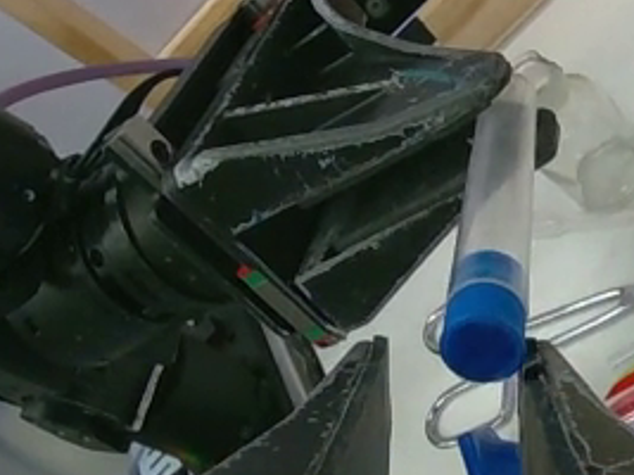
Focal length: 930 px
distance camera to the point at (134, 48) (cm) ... 61.0
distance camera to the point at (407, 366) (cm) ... 46.8
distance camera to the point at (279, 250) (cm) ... 23.2
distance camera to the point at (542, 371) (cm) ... 12.2
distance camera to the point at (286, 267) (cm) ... 23.4
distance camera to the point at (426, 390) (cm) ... 45.1
